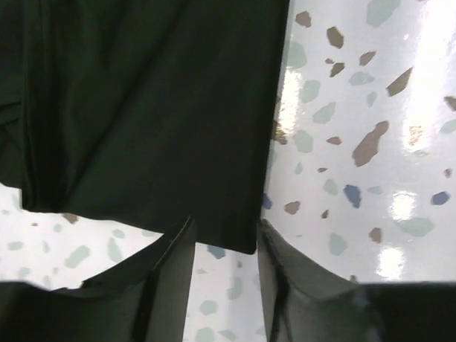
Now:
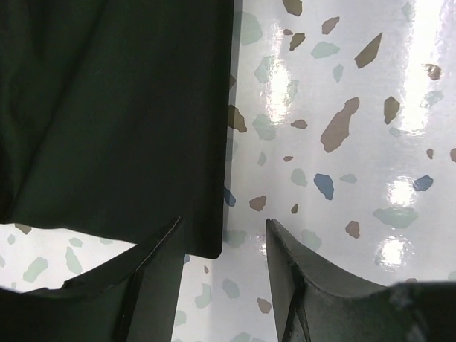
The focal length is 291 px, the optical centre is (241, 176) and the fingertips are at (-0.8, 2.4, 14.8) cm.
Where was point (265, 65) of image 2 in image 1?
[307, 87]
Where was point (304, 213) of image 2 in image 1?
[333, 219]
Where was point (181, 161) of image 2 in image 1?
[225, 167]
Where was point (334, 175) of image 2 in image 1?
[362, 187]
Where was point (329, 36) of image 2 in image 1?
[366, 67]
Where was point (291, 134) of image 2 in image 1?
[327, 149]
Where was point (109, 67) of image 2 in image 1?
[169, 81]
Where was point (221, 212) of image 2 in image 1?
[258, 214]
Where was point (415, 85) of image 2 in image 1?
[438, 114]
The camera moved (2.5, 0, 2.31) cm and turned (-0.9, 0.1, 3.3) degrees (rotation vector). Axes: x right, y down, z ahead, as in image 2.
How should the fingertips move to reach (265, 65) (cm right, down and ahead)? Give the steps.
Same point in image 1: (307, 87)
Lens distortion: small
With the camera's turn undone = (307, 87) rotated by (0.9, -0.1, -3.3) degrees = (301, 78)
Shift in x = 301 - 265 = 36 px
Pixels from centre = 301 - 241 = 60 px
Depth = (focal length × move right - pixels from centre × move ahead) / shift = (291 × 2.5 - 60 × 2.31) / 36 = (727.5 - 138.6) / 36 = 588.9 / 36 = 16.4 cm
Right of the camera = (x - centre x) × depth / focal length = (265 - 241) × 16.4 / 291 = 1.4 cm
Down from the camera = (y - centre y) × depth / focal length = (65 - 176) × 16.4 / 291 = -6.3 cm
Offset = (right, down, depth) - fingertips = (1.4, -6.3, 16.4) - (-0.8, 2.4, 14.8) = (2.2, -8.7, 1.6) cm
Would closing now pinch that exact spot? no
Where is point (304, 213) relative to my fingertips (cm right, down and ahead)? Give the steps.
Same point in image 1: (333, 219)
Lens distortion: small
With the camera's turn undone = (333, 219) rotated by (0.9, -0.1, -3.3) degrees = (334, 209)
Shift in x = 334 - 304 = 30 px
Pixels from centre = 334 - 241 = 93 px
Depth = (focal length × move right - pixels from centre × move ahead) / shift = (291 × 2.5 - 93 × 2.31) / 30 = (727.5 - 214.83) / 30 = 512.67 / 30 = 17.1 cm
Right of the camera = (x - centre x) × depth / focal length = (304 - 241) × 17.1 / 291 = 3.7 cm
Down from the camera = (y - centre y) × depth / focal length = (213 - 176) × 17.1 / 291 = 2.2 cm
Offset = (right, down, depth) - fingertips = (3.7, 2.2, 17.1) - (-0.8, 2.4, 14.8) = (4.5, -0.2, 2.3) cm
Would closing now pinch that exact spot? no
